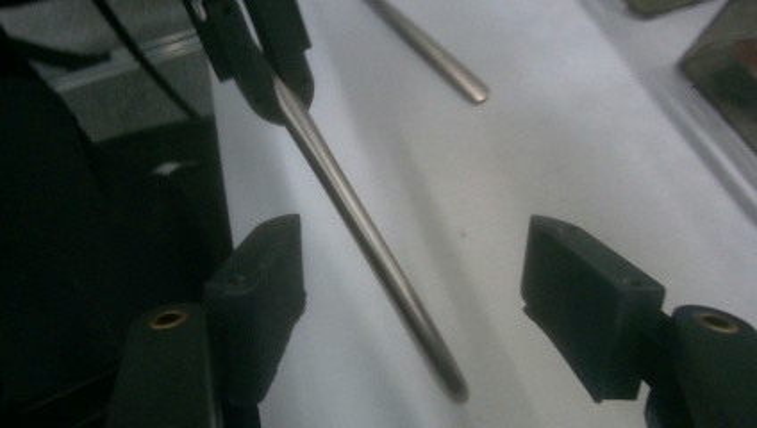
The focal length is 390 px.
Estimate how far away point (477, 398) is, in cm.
15.7
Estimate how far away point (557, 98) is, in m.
0.216
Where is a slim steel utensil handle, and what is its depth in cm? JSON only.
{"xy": [300, 125], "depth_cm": 12.3}
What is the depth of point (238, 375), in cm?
6.6
